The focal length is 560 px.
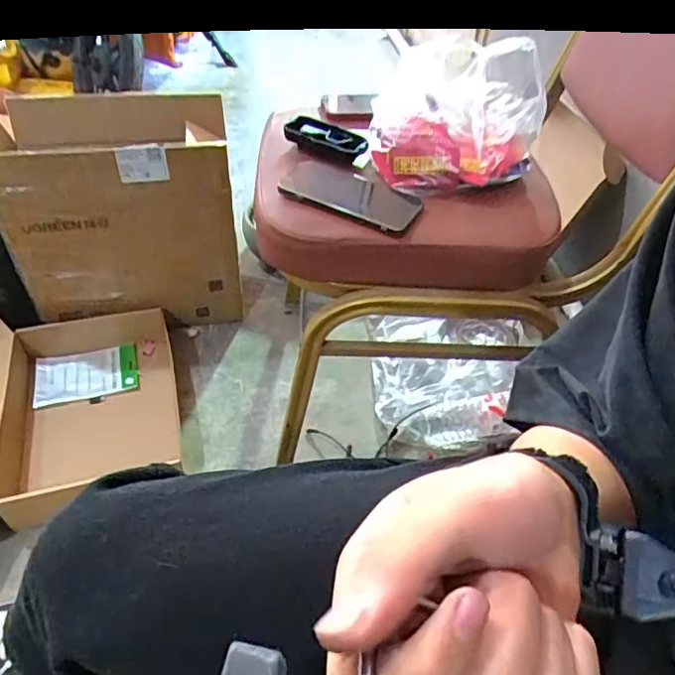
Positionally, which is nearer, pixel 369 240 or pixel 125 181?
pixel 369 240

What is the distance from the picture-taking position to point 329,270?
0.669 metres

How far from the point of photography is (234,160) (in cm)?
163.9

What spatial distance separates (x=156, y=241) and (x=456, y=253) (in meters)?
0.629

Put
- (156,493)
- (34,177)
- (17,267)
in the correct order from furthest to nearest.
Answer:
(17,267) → (34,177) → (156,493)

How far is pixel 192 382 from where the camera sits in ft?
3.742

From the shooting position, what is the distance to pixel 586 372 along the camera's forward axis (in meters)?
0.399

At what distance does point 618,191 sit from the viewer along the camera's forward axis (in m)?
1.069

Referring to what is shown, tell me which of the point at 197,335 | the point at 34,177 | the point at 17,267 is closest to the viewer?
the point at 34,177

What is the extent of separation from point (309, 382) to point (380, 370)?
15.41 inches

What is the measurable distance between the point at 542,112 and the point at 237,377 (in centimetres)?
73.4

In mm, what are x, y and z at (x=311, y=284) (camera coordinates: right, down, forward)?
(-32, -65, 695)

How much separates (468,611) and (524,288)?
2.008 feet

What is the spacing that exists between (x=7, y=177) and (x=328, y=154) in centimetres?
48.6

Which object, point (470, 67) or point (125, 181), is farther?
point (125, 181)

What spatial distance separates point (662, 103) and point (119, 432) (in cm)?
97.6

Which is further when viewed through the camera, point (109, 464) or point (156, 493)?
point (109, 464)

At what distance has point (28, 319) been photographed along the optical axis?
3.452ft

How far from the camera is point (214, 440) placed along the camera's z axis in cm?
101.3

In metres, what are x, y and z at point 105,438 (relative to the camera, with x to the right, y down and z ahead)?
(-0.425, 0.185, 1.034)

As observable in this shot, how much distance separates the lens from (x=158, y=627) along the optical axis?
0.312 metres

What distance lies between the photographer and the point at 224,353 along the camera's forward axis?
120.1 cm

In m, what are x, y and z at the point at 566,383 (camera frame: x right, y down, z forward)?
(0.158, 0.032, 0.389)
